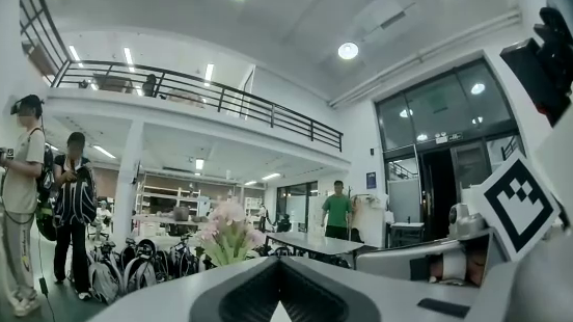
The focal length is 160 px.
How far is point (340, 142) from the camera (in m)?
4.590
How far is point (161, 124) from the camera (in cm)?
220.3
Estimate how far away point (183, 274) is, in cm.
147.0
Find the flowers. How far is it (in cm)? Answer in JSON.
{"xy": [227, 232], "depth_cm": 30.5}
